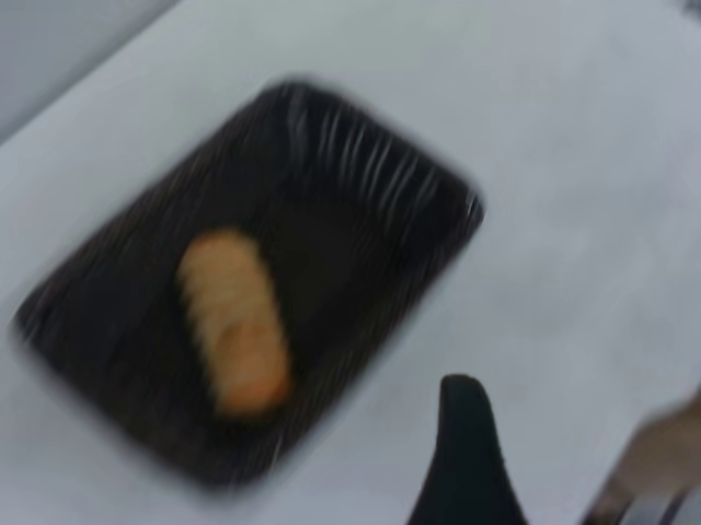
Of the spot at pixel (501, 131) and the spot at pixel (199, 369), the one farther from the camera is the spot at pixel (501, 131).
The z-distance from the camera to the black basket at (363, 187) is 569 mm.
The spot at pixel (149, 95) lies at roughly 630 mm from the camera.
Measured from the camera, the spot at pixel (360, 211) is 589 mm away.
